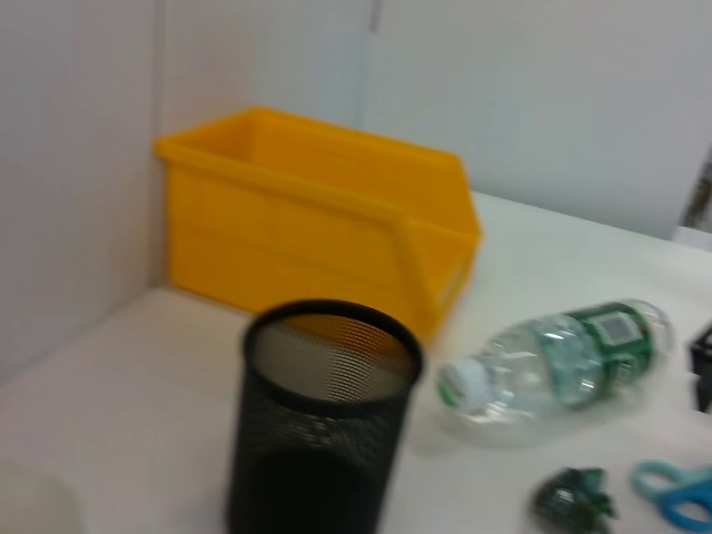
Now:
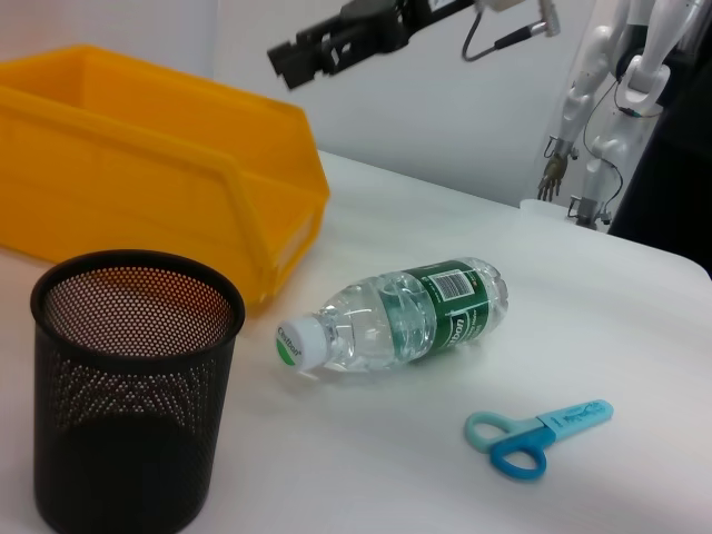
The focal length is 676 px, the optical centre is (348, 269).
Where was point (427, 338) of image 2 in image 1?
[589, 383]
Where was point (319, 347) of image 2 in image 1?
[481, 390]
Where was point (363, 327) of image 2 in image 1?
[523, 370]
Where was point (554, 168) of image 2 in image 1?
[701, 193]
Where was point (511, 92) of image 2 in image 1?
[664, 124]
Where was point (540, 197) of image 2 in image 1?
[686, 223]
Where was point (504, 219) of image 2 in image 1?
[659, 254]
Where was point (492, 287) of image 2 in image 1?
[656, 331]
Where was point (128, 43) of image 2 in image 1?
[291, 99]
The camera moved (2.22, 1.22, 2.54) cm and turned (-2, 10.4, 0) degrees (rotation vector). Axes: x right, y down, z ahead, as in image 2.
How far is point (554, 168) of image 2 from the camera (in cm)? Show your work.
Same point in image 1: (701, 193)
Lens distortion: small
Corrected for the turn = (701, 193) rotated by (2, -10.4, 0) degrees = (558, 175)
Shift in y = 175 - 168 = 7 px, too small to triangulate
Depth by eye ≈ 225.9 cm
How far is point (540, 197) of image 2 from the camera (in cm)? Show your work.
Same point in image 1: (686, 223)
Lens distortion: small
Corrected for the turn = (686, 223) rotated by (2, -10.4, 0) degrees = (545, 203)
Shift in y = 203 - 197 = 6 px, too small to triangulate
Depth by eye ≈ 232.4 cm
